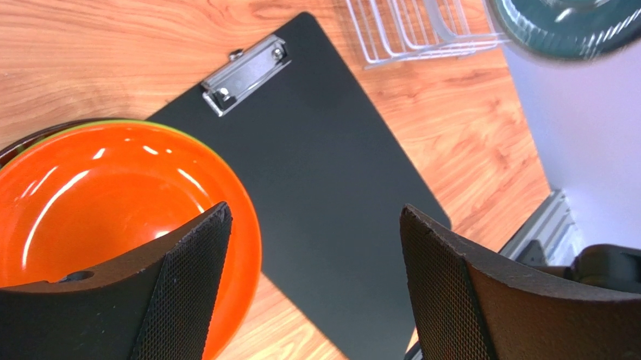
Rotate the picture 90 degrees clockwise: which edge, top or bottom, is the teal plate near 572,13 now closer to?
Answer:
Bottom.
Drag the orange plate near 118,179 horizontally toward the nearest side edge of the frame. Which of its sides is at the front, right or left?
Answer:
Left.
